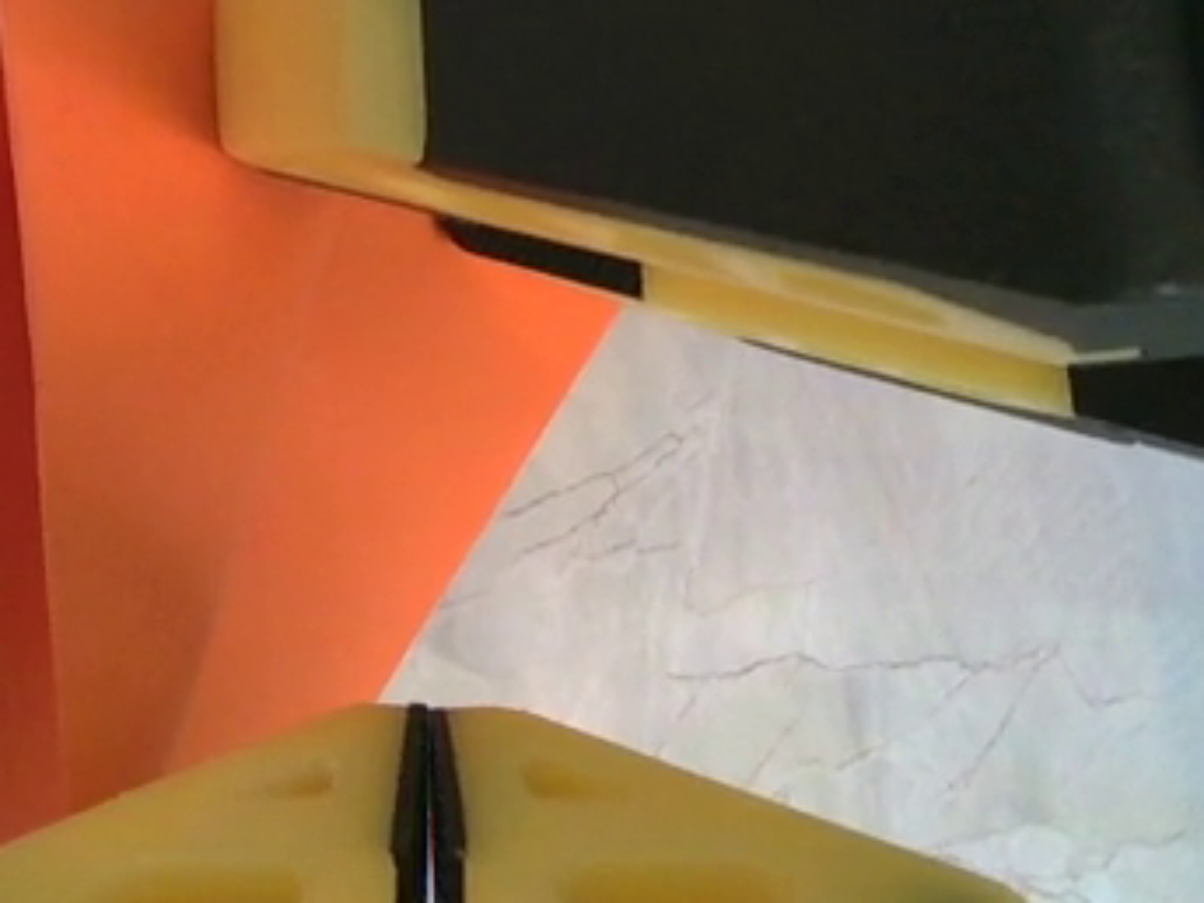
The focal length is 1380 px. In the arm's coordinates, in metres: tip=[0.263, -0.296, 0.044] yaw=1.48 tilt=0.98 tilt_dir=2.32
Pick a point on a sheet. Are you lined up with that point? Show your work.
Sheet: pixel (162, 362)
Where the gripper would land, going straight down: (202, 743)
Offset right in the image ~ -0.006 m
Offset up in the image ~ 0.031 m
Image right, in the arm's axes = (cos(yaw), sin(yaw)) = (cos(1.48), sin(1.48)) = (0.091, 0.996)
Image up, in the arm's axes = (-sin(yaw), cos(yaw)) = (-0.996, 0.091)
Move = offset right * image right + offset up * image up = -0.006 * (0.091, 0.996) + 0.031 * (-0.996, 0.091) = (-0.031, -0.003) m
New position = tip + move = (0.263, -0.296) + (-0.031, -0.003) = (0.232, -0.299) m
Distance to move = sqrt((-0.031)**2 + (-0.003)**2) = 0.031 m
Lined up (within 0.02 m)? 0.031 >= 0.02, so no
